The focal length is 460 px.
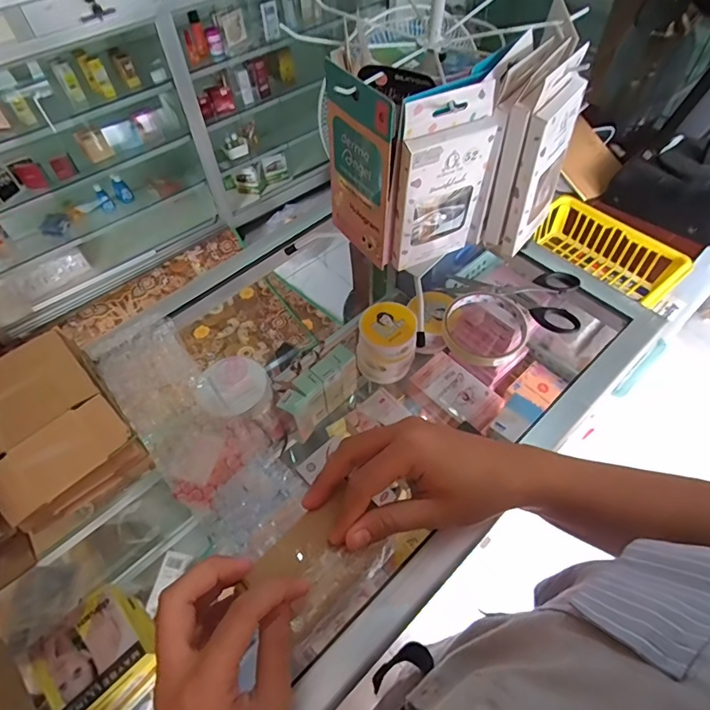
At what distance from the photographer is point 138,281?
1.752 meters

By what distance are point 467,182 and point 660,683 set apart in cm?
31.5

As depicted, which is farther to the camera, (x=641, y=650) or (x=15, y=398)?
(x=15, y=398)

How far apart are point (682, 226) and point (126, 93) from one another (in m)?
1.603

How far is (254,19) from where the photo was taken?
1593 millimetres

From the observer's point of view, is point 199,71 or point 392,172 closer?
point 392,172

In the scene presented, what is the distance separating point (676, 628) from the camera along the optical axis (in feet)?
0.672

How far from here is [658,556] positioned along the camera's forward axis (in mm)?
254

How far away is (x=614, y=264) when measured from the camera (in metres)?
0.821

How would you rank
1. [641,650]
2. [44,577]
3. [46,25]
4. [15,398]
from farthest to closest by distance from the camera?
1. [46,25]
2. [44,577]
3. [15,398]
4. [641,650]

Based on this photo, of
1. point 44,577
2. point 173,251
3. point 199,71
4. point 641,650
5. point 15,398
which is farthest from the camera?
point 173,251

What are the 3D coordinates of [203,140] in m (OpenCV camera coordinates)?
(-0.541, -0.765, 1.653)

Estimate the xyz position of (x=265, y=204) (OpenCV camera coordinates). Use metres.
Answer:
(-0.365, -0.616, 1.891)

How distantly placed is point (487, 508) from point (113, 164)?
1.807 meters

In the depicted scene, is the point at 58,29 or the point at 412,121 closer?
the point at 412,121

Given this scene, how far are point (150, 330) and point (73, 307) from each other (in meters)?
1.538

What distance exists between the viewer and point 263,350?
1.697m

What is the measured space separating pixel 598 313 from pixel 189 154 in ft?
6.128

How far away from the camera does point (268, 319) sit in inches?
70.04

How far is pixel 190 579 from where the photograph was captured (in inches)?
10.57

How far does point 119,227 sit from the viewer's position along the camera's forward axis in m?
1.932

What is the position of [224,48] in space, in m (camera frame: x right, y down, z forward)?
(-0.453, -1.066, 1.611)

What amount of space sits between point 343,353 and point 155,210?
69.18 inches
